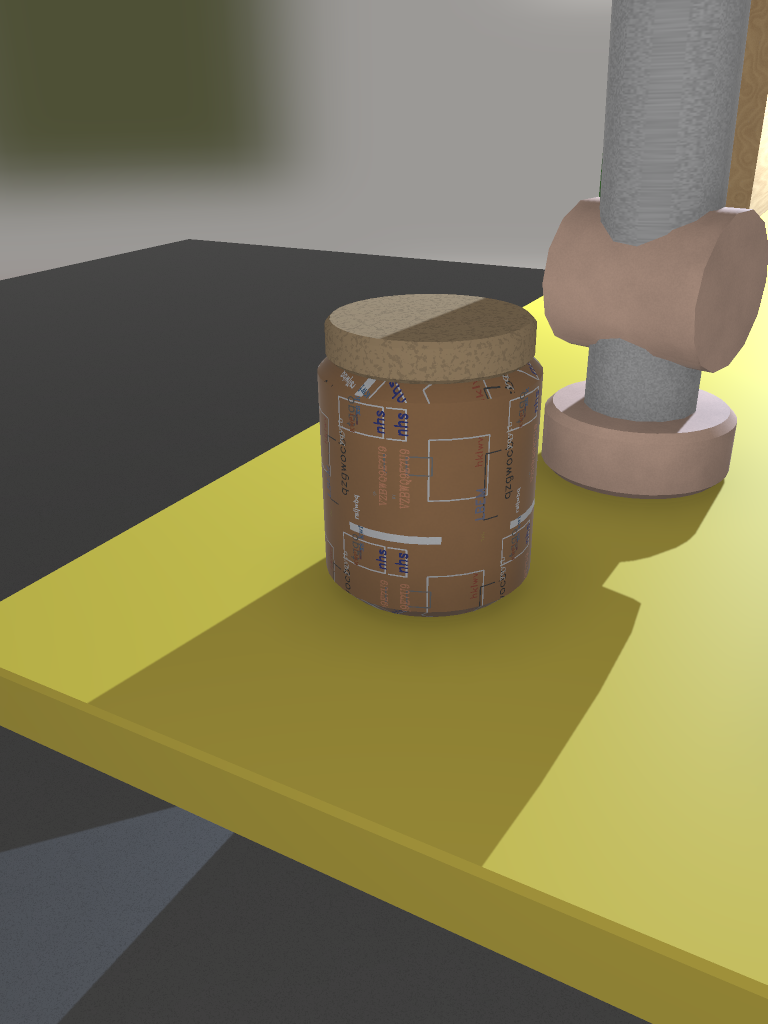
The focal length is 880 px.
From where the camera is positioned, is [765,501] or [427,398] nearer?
[427,398]

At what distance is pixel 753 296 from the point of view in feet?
1.418

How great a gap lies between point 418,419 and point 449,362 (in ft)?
0.073

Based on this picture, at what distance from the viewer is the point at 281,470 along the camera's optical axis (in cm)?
48.1

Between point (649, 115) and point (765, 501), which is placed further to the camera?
point (765, 501)

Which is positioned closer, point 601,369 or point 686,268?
point 686,268

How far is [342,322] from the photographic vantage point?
32.4 centimetres

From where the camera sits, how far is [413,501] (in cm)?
31.9

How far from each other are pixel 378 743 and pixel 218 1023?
90.6cm

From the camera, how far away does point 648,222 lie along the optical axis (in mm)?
401

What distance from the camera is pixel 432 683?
308 mm

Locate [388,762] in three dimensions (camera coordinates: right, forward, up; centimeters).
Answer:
(0.1, 27.3, -7.8)

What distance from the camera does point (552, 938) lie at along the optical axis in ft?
0.757

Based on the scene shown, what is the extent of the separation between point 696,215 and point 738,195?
95.8 centimetres

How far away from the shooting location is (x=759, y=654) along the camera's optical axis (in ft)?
1.055

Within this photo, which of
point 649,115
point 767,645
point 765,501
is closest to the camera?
point 767,645

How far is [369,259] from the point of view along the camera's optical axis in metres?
5.370

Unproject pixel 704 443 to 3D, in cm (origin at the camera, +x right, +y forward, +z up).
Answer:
(15.6, 42.9, 3.3)

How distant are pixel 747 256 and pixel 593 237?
72mm

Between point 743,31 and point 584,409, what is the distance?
0.589ft

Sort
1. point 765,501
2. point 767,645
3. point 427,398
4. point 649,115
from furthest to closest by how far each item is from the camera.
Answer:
point 765,501
point 649,115
point 767,645
point 427,398

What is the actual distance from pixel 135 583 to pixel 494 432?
0.167 metres

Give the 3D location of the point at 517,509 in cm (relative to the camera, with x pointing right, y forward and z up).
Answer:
(5.1, 33.6, 0.1)
